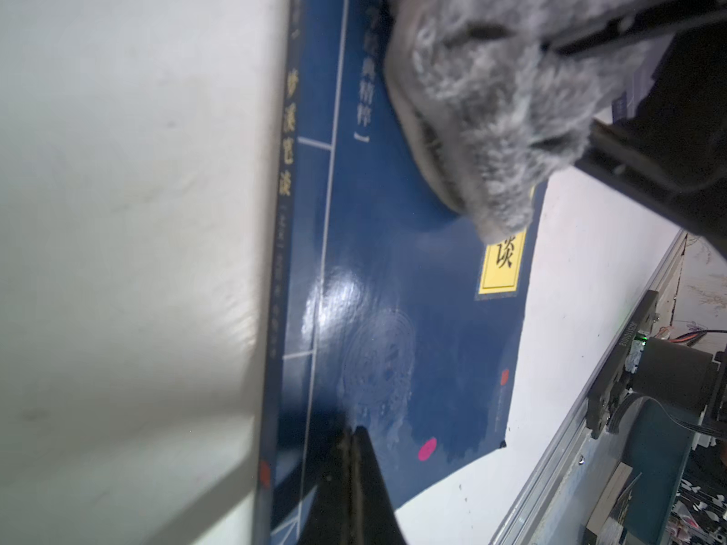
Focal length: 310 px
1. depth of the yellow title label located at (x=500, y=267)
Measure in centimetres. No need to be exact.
Estimated at 14 cm.
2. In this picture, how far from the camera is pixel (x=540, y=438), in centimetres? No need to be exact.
I'd estimate 24 cm.
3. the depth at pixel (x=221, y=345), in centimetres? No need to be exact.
Around 7 cm.
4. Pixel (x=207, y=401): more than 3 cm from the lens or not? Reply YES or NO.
YES
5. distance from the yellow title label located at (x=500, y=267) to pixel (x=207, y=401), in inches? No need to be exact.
Roughly 5 in.
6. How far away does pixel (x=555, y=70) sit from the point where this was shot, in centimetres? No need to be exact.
Its depth is about 7 cm.
